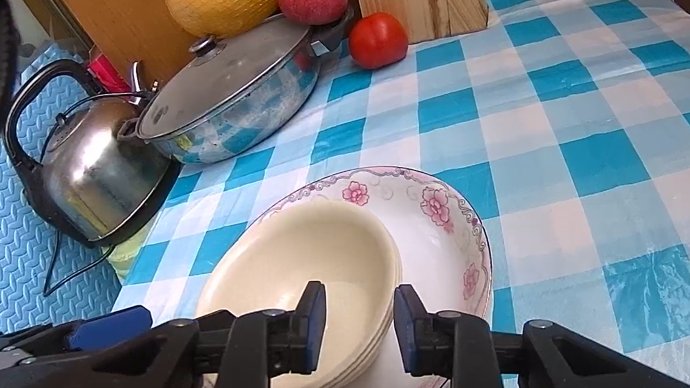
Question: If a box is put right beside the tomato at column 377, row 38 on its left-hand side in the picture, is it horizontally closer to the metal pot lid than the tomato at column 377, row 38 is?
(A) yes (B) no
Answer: A

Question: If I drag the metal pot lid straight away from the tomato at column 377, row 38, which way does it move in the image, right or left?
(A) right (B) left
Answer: B

